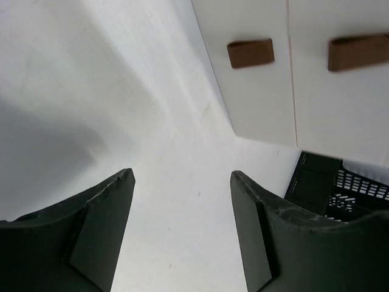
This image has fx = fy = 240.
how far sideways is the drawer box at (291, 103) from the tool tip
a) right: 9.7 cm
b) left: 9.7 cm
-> a
